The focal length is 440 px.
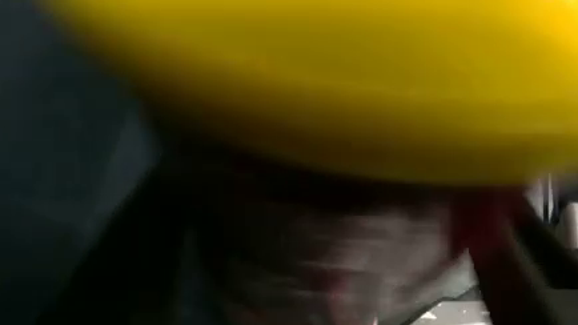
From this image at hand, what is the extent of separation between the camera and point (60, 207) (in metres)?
0.24

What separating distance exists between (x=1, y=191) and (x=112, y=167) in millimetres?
61

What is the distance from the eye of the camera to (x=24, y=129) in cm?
26.8

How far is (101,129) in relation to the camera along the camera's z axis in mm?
269

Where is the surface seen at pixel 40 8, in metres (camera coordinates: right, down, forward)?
(-0.182, -0.112, 0.324)

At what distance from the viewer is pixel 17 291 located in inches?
8.68

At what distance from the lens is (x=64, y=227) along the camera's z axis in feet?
0.78

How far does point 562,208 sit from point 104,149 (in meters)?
0.43

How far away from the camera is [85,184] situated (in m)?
0.25

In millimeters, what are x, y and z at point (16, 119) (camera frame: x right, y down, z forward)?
(-169, -27, 272)

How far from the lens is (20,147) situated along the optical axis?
262 mm

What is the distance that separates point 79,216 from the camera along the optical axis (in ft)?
0.79

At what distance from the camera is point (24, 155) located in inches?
10.20

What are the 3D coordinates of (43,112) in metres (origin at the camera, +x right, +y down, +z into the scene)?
(-0.154, -0.031, 0.275)
